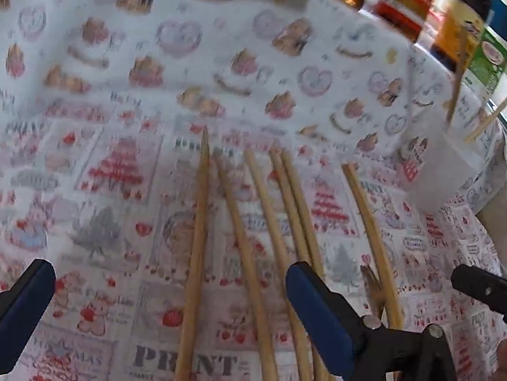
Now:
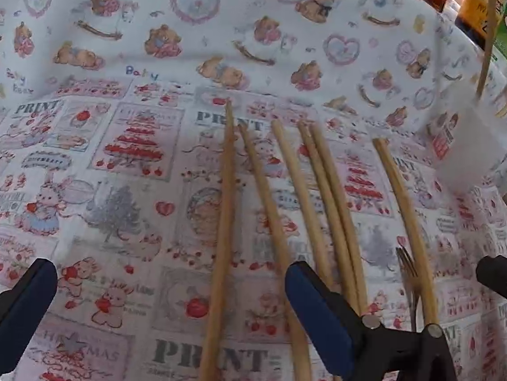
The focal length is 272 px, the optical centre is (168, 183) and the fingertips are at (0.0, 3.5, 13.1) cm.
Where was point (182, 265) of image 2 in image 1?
[158, 280]
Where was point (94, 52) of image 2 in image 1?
[81, 77]
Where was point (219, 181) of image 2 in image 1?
[194, 205]
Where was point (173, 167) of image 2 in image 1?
[152, 191]
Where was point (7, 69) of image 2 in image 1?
out of view
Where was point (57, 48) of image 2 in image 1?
[47, 71]
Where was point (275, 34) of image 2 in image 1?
[252, 67]
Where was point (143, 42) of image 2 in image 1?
[128, 71]
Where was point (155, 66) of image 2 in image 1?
[138, 94]
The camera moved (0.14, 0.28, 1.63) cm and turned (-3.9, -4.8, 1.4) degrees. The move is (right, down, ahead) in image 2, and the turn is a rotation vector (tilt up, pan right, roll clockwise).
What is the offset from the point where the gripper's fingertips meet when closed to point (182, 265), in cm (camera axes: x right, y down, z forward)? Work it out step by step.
Same point in image 1: (158, 280)
Lens distortion: small
Without the rotation = (158, 280) rotated by (3.9, 4.8, -1.4) degrees = (183, 260)
Shift in y = 260 − 265 = -5 px, too small to triangulate
Depth by eye ≈ 13.4 cm
Right of the camera ≈ 0.7 cm
Down from the camera ≈ 4.2 cm
From the fingertips = (right, down, depth) − fingertips = (0.7, 4.2, 13.4) − (0.0, 3.5, 13.1) = (0.7, 0.7, 0.3) cm
Between the fingers? yes
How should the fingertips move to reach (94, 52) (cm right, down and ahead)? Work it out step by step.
Same point in image 1: (81, 77)
Lens distortion: too large to triangulate
Depth by eye ≈ 21.2 cm
Right of the camera ≈ -6.5 cm
Down from the camera ≈ -11.4 cm
From the fingertips = (right, down, depth) − fingertips = (-6.5, -11.4, 21.2) − (0.0, 3.5, 13.1) = (-6.5, -14.9, 8.1) cm
Between the fingers? no
